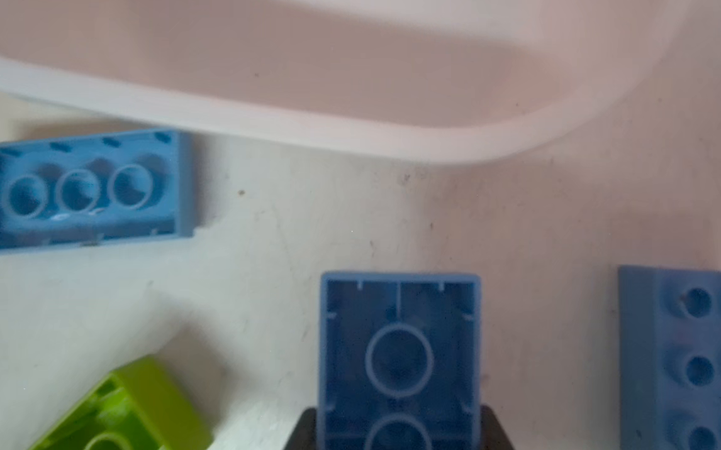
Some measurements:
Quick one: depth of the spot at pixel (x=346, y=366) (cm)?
9 centimeters
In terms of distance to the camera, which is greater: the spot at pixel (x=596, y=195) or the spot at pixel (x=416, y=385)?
The spot at pixel (x=596, y=195)
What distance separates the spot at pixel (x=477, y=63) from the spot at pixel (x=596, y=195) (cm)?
6 centimeters
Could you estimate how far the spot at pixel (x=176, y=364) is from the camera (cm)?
14 centimeters
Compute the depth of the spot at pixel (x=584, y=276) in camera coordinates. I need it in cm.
13 centimeters
